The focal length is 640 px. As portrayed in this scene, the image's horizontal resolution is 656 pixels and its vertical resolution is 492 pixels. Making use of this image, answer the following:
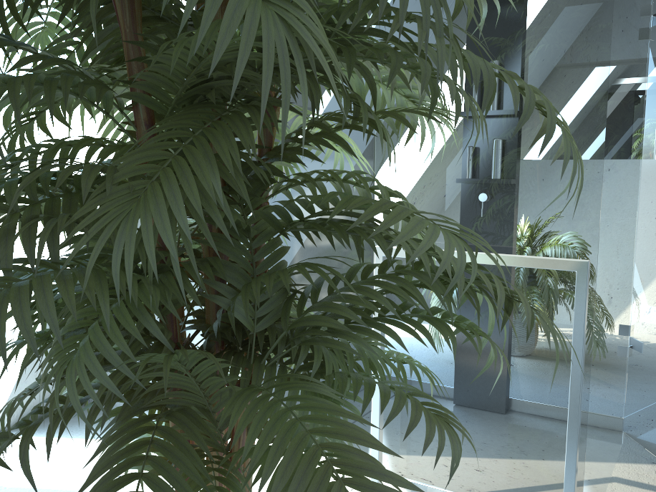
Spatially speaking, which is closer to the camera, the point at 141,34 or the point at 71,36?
the point at 141,34

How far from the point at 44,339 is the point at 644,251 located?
235 centimetres

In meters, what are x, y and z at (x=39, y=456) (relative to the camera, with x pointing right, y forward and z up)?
(-1.10, 2.43, -0.81)

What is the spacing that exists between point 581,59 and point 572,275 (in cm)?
60

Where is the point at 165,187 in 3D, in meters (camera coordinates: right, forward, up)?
(-0.17, 0.66, 0.06)

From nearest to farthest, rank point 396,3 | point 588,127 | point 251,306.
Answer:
point 251,306 → point 588,127 → point 396,3

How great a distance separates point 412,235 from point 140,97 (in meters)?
0.39

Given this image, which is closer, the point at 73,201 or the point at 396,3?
the point at 73,201

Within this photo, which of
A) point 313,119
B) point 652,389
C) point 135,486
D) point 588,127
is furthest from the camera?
point 652,389

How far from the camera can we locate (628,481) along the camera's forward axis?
2.26 m

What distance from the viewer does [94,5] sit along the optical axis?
0.70 metres

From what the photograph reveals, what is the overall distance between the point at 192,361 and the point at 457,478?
152 centimetres

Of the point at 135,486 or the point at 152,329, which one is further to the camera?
the point at 135,486

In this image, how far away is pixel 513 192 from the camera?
1.87 meters

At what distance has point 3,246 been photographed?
0.64 metres

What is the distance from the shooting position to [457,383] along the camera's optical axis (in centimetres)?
201

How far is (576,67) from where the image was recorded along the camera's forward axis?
5.75ft

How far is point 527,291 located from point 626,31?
137 centimetres

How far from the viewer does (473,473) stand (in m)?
2.01

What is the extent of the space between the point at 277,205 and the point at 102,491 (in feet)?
1.33

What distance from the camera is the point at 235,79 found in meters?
0.49

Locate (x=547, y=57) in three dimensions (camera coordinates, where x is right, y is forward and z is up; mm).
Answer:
(619, 1790, 531)

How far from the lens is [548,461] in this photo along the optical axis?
188 centimetres
